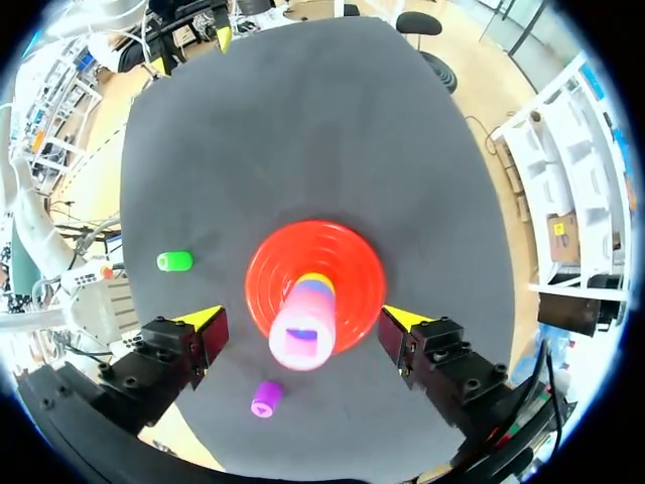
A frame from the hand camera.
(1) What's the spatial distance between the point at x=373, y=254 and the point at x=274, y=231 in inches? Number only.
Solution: 4.9
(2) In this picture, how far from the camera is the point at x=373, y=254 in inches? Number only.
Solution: 9.4
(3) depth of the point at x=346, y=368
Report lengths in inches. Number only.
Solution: 9.8
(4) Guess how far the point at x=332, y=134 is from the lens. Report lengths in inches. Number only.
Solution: 10.8
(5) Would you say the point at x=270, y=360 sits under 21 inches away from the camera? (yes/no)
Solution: yes
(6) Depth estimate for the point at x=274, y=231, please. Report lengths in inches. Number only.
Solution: 10.7
